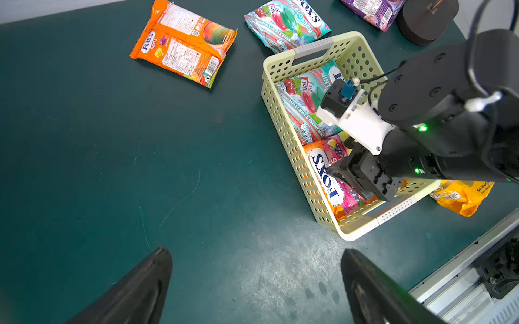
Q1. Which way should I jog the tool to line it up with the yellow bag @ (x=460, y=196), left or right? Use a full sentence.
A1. For alignment with the yellow bag @ (x=460, y=196), the direction of travel is right.

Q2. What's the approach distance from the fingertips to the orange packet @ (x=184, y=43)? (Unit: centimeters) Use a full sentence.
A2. The gripper's remaining advance to be level with the orange packet @ (x=184, y=43) is 33.8 centimeters.

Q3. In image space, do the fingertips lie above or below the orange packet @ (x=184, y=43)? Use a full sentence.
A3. In the picture, the fingertips are below the orange packet @ (x=184, y=43).

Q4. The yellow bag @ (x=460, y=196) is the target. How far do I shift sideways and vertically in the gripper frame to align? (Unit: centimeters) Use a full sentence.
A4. Aligning the claw with the yellow bag @ (x=460, y=196) in gripper coordinates takes 37.3 centimeters to the right and 12.2 centimeters down.

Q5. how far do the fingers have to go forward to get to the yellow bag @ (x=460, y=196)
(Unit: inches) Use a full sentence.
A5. The fingertips would draw even with the yellow bag @ (x=460, y=196) after a forward move of 8.0 inches.

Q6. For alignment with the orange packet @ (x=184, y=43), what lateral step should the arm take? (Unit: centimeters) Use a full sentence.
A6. Taken left-right from the claw, the orange packet @ (x=184, y=43) is located 13.7 centimeters to the left.

